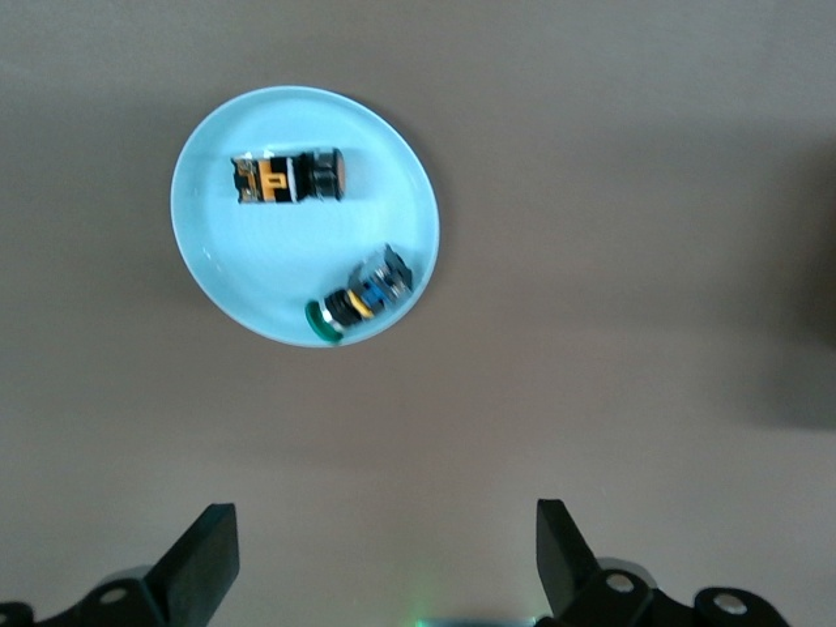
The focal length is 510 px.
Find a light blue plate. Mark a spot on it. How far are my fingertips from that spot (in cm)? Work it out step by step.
Where the fingertips would meet: at (390, 510), depth ≈ 16.4 cm
Light blue plate: at (263, 260), depth ≈ 37.9 cm
Ahead = object depth - fingertip depth = 37.9 - 16.4 = 21.5 cm
Right of the fingertips ≈ -10.9 cm
Down from the fingertips ≈ -10.6 cm
Straight-line distance = sqrt(ahead^2 + right^2 + down^2) = sqrt(21.5^2 + (-10.9)^2 + (-10.6)^2) = 26.3 cm
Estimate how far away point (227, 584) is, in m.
0.143
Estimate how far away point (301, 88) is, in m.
0.313
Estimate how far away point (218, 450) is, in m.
0.467
